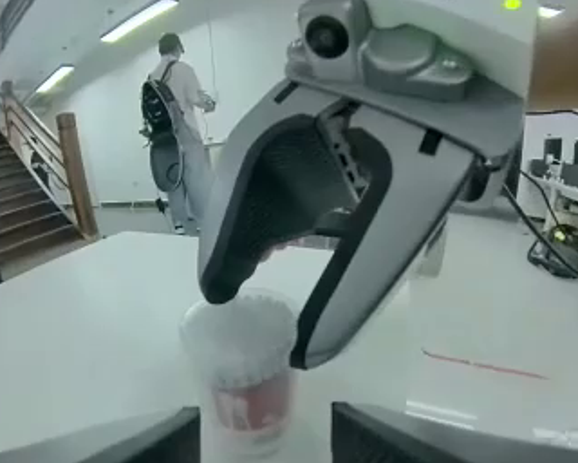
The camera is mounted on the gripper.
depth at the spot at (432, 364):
124.7 cm
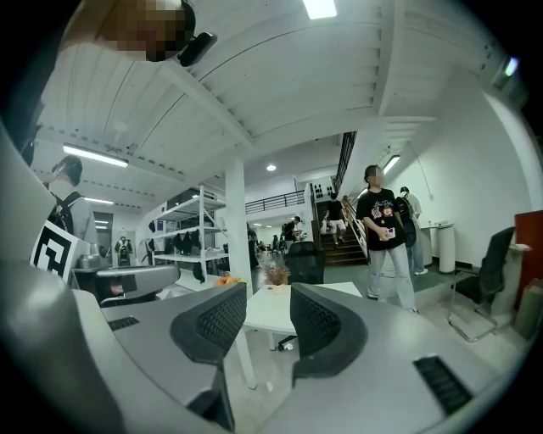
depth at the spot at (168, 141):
154.5 cm
